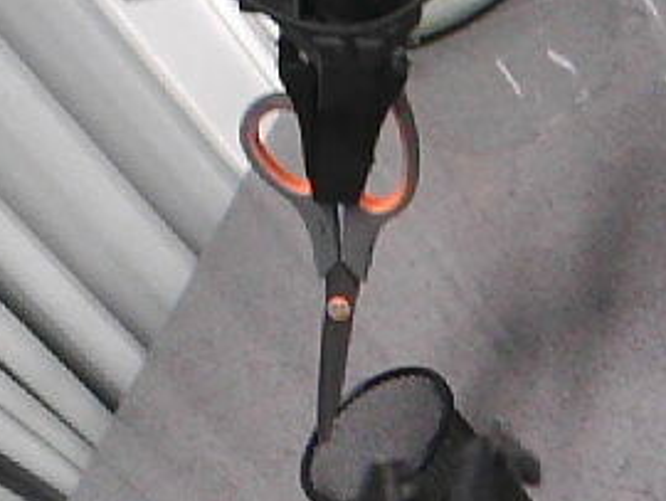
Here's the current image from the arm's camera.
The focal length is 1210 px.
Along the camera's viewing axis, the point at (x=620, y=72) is 0.934 m out.
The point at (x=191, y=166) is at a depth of 1.190 m.
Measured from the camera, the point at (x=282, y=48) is 0.487 m away.
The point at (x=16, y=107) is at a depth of 1.021 m.
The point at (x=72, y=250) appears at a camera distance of 1.066 m.
